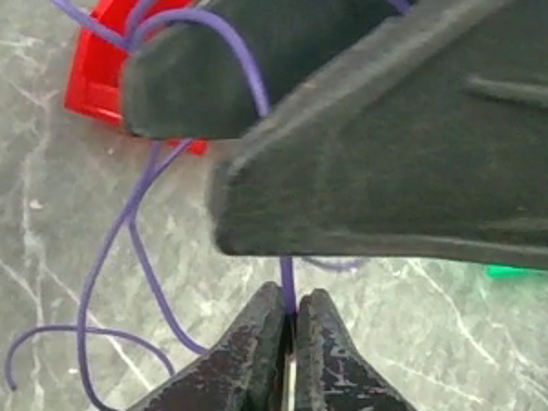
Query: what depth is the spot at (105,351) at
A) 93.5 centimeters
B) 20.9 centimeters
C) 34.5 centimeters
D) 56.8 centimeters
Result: D) 56.8 centimeters
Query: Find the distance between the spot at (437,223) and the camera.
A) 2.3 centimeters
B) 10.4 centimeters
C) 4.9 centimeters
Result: B) 10.4 centimeters
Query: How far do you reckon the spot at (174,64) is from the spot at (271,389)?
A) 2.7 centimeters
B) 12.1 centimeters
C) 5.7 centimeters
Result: C) 5.7 centimeters
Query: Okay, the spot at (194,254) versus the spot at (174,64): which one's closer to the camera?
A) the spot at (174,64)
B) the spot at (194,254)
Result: A) the spot at (174,64)
